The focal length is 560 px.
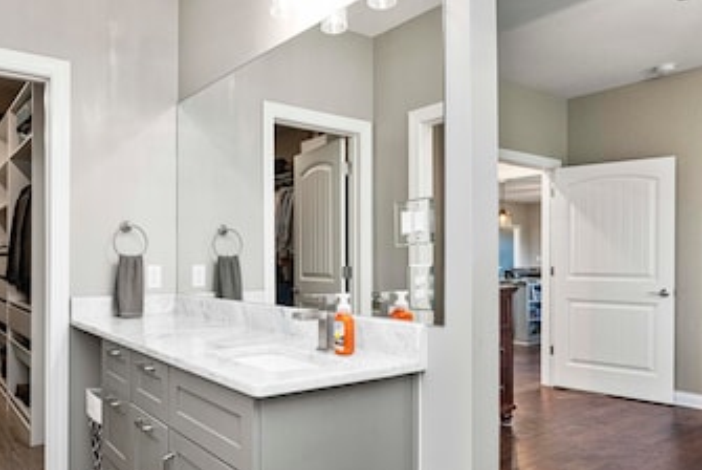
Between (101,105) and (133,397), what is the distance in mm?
1557

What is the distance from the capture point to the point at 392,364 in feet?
5.25

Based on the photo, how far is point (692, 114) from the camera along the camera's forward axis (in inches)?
192

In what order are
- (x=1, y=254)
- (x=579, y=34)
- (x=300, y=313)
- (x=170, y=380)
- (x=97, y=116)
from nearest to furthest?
(x=170, y=380)
(x=300, y=313)
(x=97, y=116)
(x=579, y=34)
(x=1, y=254)

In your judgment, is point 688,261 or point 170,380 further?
point 688,261

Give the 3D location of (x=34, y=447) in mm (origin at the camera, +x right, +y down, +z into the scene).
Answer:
(-1952, 1310, 3141)

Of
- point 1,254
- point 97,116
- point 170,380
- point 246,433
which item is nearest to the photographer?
point 246,433

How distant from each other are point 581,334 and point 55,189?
4.55 metres

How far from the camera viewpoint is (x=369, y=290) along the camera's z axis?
1.91 m

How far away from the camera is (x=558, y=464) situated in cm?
337

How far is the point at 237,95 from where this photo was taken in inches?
99.9

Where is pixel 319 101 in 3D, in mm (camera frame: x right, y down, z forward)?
(-139, -516, 2176)

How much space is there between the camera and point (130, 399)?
1923 millimetres

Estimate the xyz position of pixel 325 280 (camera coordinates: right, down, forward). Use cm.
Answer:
(-11, 17, 208)

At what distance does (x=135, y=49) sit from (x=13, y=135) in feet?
6.38

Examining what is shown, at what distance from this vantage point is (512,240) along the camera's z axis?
11235mm

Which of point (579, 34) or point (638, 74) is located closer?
point (579, 34)

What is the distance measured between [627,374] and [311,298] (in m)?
3.88

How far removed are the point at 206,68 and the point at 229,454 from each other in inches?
78.8

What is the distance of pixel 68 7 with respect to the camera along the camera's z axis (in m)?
2.61

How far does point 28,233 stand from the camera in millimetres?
3750

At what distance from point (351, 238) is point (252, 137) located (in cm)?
76

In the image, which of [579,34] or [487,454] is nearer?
[487,454]
